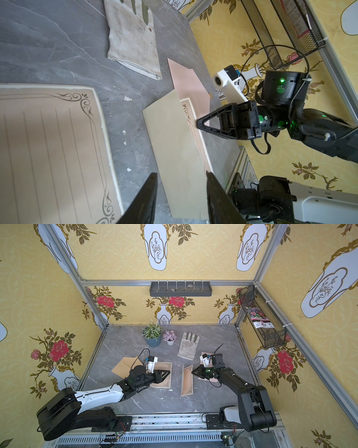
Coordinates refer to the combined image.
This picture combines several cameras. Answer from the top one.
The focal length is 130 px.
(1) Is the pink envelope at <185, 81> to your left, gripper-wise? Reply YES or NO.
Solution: NO
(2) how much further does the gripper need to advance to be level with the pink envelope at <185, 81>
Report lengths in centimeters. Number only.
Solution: 35.2
